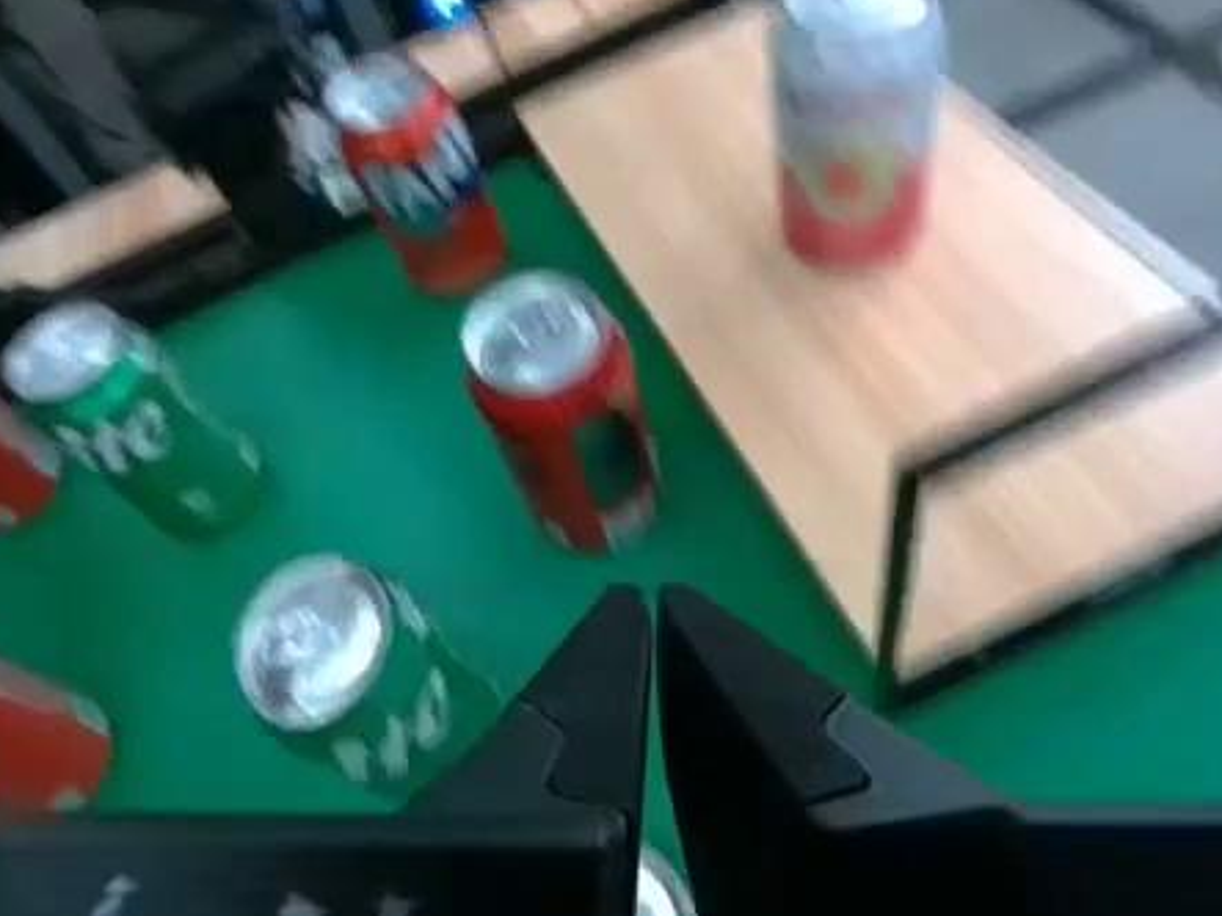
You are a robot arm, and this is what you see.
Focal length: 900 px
With a dark bar growing down from the image's top, would the green can at (92, 373) stay uncovered longer than the red Fanta can at (393, 108)? yes
If the red Fanta can at (393, 108) and the green can at (92, 373) swapped places, on which side of the green can at (92, 373) would the red Fanta can at (393, 108) then be in the image, left or right? left
With x set to the red Fanta can at (393, 108)'s center column, would img[:, x:] contain the green can at (92, 373)'s center? no
